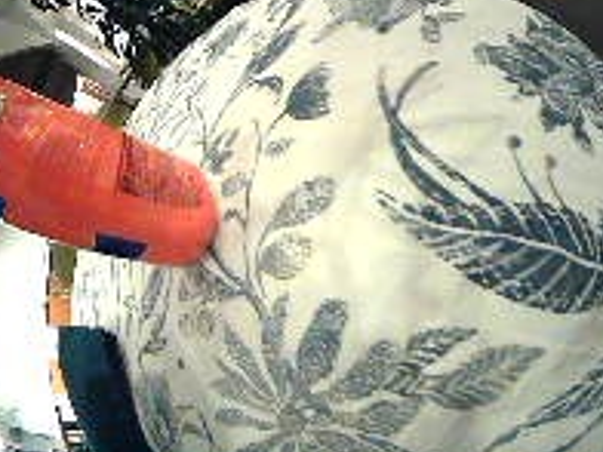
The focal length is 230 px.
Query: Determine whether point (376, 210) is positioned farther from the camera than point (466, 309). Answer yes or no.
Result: yes
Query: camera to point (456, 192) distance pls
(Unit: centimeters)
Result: 6.5
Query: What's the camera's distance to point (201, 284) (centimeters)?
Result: 12.3
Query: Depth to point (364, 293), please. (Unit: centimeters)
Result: 7.5
